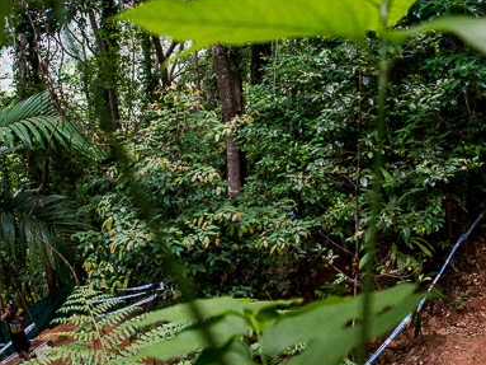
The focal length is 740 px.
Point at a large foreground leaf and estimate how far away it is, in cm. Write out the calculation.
Position in the image: (263, 12)
Edge pixels: (118, 17), (372, 4)
Size in the image = sqrt((372 - 118)^2 + (17 - 4)^2) = 254 px
True size: about 12.6 cm
Distance from the camera = focal length * true size / size in the image = 740 * 12.6 / 254 = 36.7 cm
